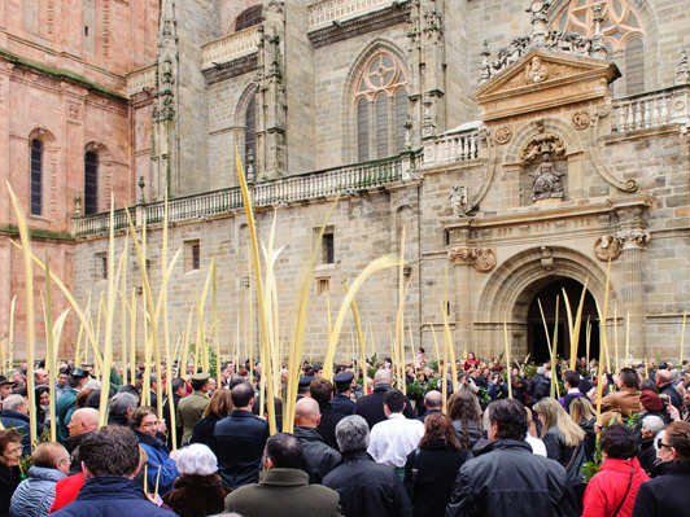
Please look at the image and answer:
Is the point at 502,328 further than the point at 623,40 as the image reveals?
No

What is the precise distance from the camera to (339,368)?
12.6m

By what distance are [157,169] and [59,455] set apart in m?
25.7

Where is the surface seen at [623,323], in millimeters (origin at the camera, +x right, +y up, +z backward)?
(5925, -1381, -15226)

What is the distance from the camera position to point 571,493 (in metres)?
4.19

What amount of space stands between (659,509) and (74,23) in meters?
31.8

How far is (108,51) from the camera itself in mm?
31940

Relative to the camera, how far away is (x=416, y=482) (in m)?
4.97

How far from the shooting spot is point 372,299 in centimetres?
2015

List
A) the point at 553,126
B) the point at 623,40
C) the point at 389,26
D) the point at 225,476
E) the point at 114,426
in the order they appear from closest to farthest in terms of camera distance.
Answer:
the point at 114,426
the point at 225,476
the point at 553,126
the point at 623,40
the point at 389,26

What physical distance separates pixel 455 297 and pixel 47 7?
22.3m

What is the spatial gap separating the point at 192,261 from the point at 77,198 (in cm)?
756

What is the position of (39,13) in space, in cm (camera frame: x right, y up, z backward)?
(-1236, 992, -2933)

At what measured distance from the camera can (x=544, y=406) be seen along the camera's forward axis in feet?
18.8

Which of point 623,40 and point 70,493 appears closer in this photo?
point 70,493

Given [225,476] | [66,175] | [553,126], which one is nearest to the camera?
[225,476]

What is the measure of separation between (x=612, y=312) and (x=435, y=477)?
1172 cm

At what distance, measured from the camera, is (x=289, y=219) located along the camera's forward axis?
22.3 m

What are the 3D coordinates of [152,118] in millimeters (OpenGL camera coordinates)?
(-7832, 5699, -29397)

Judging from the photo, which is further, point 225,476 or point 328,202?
point 328,202

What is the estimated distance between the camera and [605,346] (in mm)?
8109

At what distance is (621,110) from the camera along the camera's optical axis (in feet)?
50.6

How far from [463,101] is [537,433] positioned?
1761 centimetres
